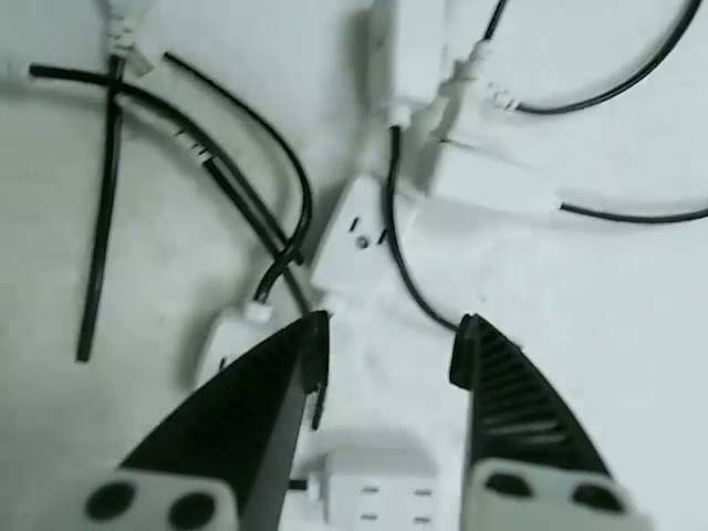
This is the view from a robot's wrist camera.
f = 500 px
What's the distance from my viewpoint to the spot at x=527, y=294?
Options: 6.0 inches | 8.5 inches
8.5 inches

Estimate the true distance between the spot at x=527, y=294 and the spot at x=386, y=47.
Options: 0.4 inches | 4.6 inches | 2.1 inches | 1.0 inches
4.6 inches

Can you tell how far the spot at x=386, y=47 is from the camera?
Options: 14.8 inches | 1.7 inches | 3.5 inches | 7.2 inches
7.2 inches

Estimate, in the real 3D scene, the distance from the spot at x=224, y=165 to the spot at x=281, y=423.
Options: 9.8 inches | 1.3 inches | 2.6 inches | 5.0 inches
5.0 inches

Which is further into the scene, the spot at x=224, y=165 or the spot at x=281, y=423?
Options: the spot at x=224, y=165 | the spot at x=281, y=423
the spot at x=224, y=165

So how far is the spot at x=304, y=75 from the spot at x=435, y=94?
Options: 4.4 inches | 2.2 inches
2.2 inches

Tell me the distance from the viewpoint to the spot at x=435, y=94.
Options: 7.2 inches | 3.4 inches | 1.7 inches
7.2 inches

